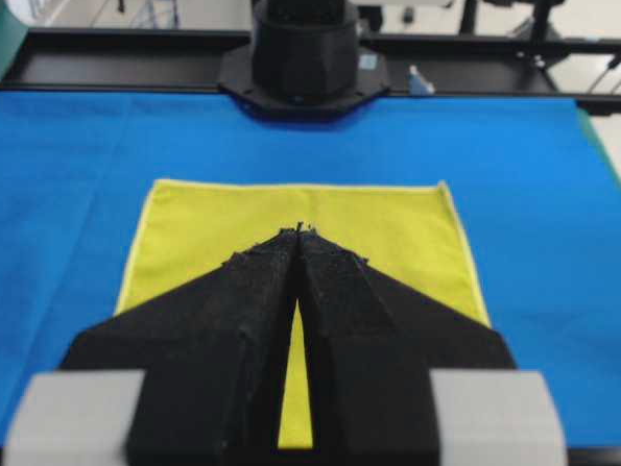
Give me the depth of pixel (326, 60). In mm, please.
688 millimeters
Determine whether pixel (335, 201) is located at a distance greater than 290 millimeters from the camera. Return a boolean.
true
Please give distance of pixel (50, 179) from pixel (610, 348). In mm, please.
504 millimeters
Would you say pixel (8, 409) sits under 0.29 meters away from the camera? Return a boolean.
false
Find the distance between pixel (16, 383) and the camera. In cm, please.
44.3 centimeters
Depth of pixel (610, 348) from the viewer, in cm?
49.4 centimeters
